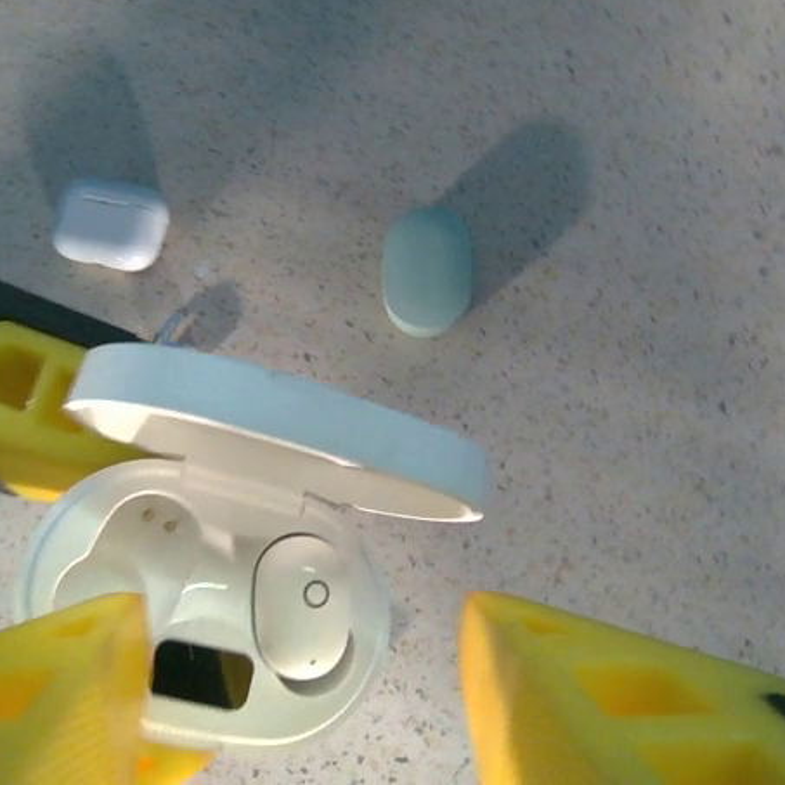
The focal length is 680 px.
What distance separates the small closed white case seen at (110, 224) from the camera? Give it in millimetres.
342 millimetres

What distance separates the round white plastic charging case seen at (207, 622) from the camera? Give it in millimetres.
102 millimetres

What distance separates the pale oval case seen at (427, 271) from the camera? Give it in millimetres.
307 millimetres

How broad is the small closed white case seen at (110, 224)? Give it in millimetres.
57 millimetres

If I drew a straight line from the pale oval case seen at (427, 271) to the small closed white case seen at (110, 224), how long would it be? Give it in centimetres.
16.0 centimetres

